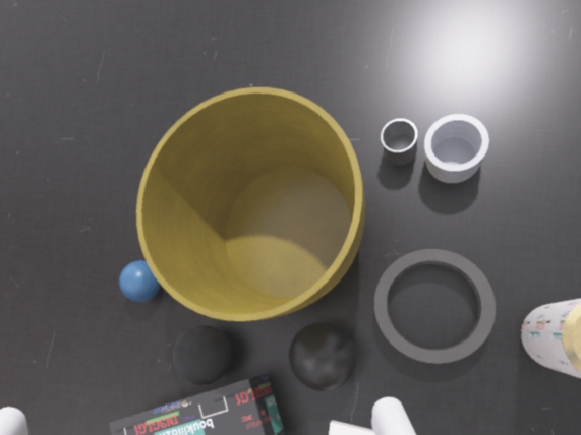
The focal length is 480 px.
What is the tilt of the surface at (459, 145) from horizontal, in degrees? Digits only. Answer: 0
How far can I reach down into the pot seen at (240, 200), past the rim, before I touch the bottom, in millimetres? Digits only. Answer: 130
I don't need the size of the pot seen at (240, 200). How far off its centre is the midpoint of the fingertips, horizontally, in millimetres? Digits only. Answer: 136
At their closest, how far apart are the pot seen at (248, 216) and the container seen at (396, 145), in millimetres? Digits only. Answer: 41
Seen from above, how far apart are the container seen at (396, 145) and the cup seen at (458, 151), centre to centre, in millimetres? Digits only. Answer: 48
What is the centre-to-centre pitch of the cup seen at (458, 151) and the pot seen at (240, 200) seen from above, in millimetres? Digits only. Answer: 170
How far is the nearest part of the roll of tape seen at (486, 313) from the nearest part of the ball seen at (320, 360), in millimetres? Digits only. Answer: 27
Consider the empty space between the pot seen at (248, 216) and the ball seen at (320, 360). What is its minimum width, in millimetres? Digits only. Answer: 19
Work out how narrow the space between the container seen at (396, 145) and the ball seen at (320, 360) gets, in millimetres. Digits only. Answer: 163
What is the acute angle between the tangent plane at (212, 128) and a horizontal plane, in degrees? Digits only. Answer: 85
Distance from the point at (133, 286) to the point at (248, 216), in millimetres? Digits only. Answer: 136
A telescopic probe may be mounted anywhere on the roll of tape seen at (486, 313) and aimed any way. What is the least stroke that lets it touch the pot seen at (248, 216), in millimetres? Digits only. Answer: 29
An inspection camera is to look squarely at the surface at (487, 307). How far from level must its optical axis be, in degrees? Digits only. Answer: 90
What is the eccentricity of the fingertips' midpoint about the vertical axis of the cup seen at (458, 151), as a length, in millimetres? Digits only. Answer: 197
